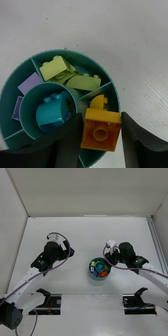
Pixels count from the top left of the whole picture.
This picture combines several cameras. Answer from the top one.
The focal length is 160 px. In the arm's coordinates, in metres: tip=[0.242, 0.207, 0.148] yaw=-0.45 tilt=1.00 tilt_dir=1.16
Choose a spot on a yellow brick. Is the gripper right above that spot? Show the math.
Yellow brick: at (101, 136)
Where the gripper would land: (101, 116)
Gap right in the picture ~ 0.000 m
Gap up in the picture ~ -0.018 m
Picture right, in the arm's axes = (cos(yaw), sin(yaw)) = (cos(-0.45), sin(-0.45)) = (0.900, -0.435)
Picture up, in the arm's axes = (-sin(yaw), cos(yaw)) = (0.435, 0.900)
Move = gap right * picture right + gap up * picture up = 0.000 * (0.900, -0.435) + (-0.018) * (0.435, 0.900) = (-0.008, -0.016) m
Goal = tip + move = (0.242, 0.207) + (-0.008, -0.016) = (0.234, 0.191) m
Length of the move = sqrt((-0.008)**2 + (-0.016)**2) = 0.018 m
Lined up (within 0.02 m)? 0.018 < 0.02, so yes
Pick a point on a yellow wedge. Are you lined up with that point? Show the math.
Yellow wedge: at (98, 102)
Where the gripper would land: (101, 116)
Gap right in the picture ~ -0.011 m
Gap up in the picture ~ 0.017 m
Picture right, in the arm's axes = (cos(yaw), sin(yaw)) = (cos(-0.45), sin(-0.45)) = (0.900, -0.435)
Picture up, in the arm's axes = (-sin(yaw), cos(yaw)) = (0.435, 0.900)
Move = gap right * picture right + gap up * picture up = -0.011 * (0.900, -0.435) + 0.017 * (0.435, 0.900) = (-0.003, 0.020) m
Goal = tip + move = (0.242, 0.207) + (-0.003, 0.020) = (0.239, 0.227) m
Length of the move = sqrt((-0.003)**2 + 0.020**2) = 0.02022 m
Lined up (within 0.02 m)? 0.02022 >= 0.02, so no
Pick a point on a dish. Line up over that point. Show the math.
Dish: at (9, 85)
Where the gripper would land: (101, 116)
Gap right in the picture ~ -0.119 m
Gap up in the picture ~ 0.039 m
Picture right, in the arm's axes = (cos(yaw), sin(yaw)) = (cos(-0.45), sin(-0.45)) = (0.900, -0.435)
Picture up, in the arm's axes = (-sin(yaw), cos(yaw)) = (0.435, 0.900)
Move = gap right * picture right + gap up * picture up = -0.119 * (0.900, -0.435) + 0.039 * (0.435, 0.900) = (-0.090, 0.087) m
Goal = tip + move = (0.242, 0.207) + (-0.090, 0.087) = (0.152, 0.294) m
Length of the move = sqrt((-0.090)**2 + 0.087**2) = 0.125 m
Already lined up (within 0.02 m)? 0.125 >= 0.02, so no
